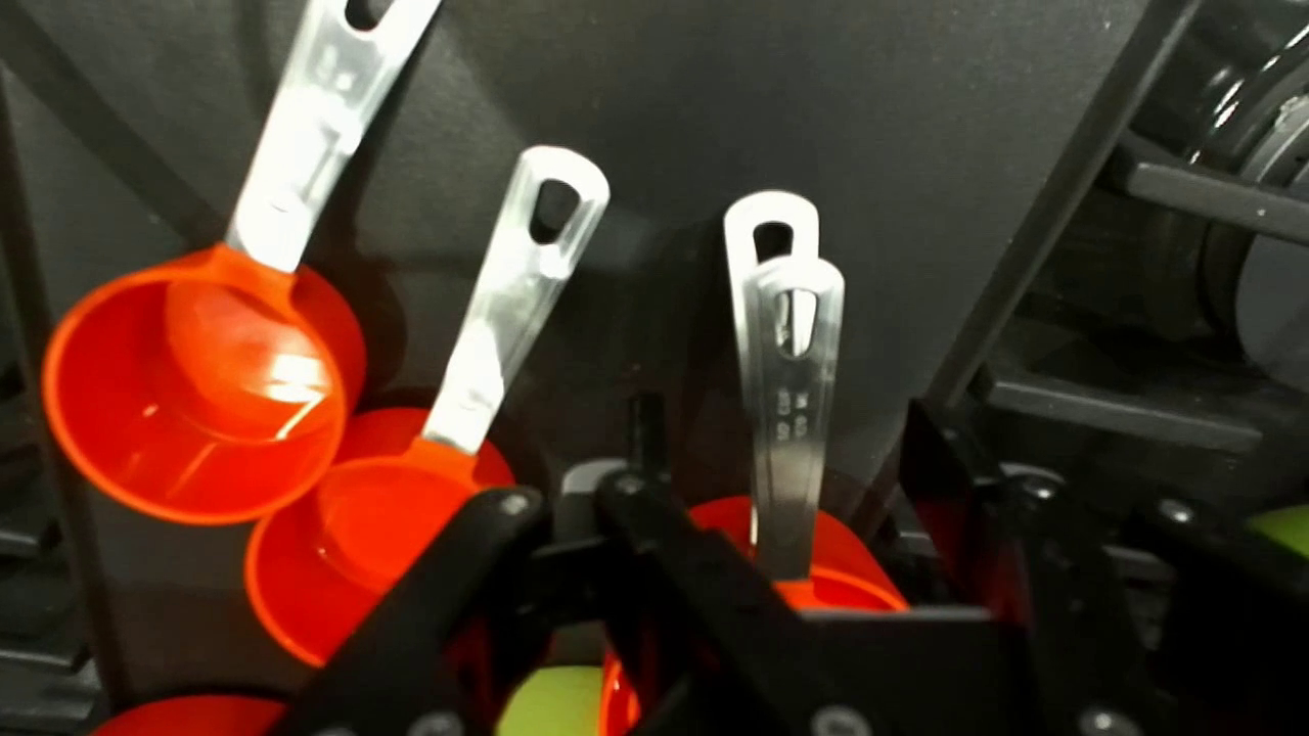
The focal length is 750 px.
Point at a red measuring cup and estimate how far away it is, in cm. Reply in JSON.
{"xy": [333, 550], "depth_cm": 20.7}
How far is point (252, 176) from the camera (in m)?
0.137
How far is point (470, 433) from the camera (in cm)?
17.1
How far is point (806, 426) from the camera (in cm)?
16.1
